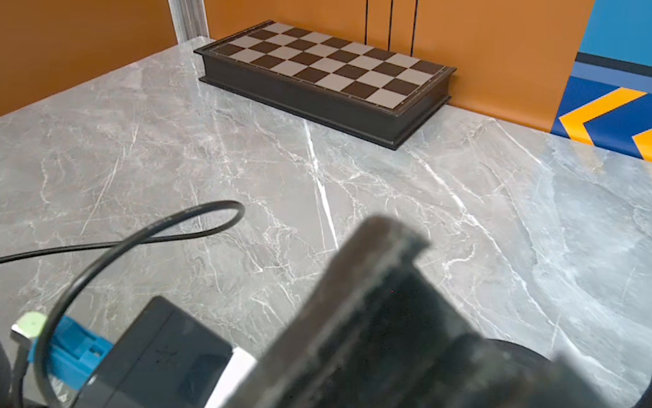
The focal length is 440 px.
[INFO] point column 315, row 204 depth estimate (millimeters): 418
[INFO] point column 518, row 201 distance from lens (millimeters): 419
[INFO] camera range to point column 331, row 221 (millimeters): 399
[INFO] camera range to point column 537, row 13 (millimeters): 508
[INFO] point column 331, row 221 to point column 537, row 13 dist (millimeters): 337
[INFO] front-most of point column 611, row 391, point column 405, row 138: point column 611, row 391
